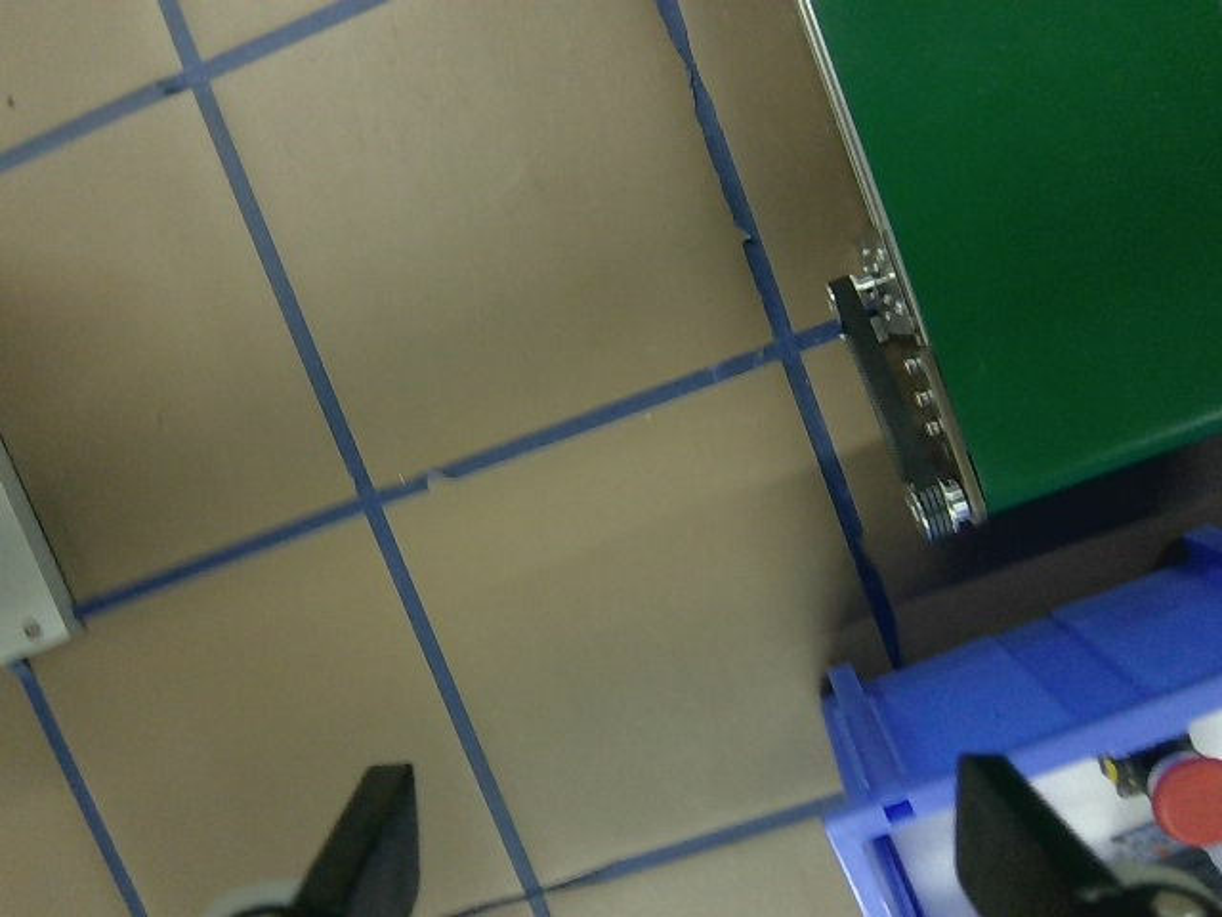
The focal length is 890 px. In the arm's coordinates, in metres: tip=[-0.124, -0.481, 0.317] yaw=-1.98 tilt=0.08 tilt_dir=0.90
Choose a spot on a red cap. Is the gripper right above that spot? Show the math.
Red cap: at (1186, 797)
Spot straight below the gripper: (684, 513)
Offset right in the picture ≈ 0.216 m
Offset up in the picture ≈ -0.113 m
Picture right, in the arm's axes = (cos(yaw), sin(yaw)) = (cos(-1.98), sin(-1.98)) = (-0.398, -0.917)
Picture up, in the arm's axes = (-sin(yaw), cos(yaw)) = (0.917, -0.398)
Move = offset right * picture right + offset up * picture up = 0.216 * (-0.398, -0.917) + (-0.113) * (0.917, -0.398) = (-0.190, -0.153) m
Goal = tip + move = (-0.124, -0.481) + (-0.190, -0.153) = (-0.314, -0.634) m
Length of the move = sqrt((-0.190)^2 + (-0.153)^2) = 0.244 m
Lined up (within 0.02 m)? 0.244 >= 0.02, so no
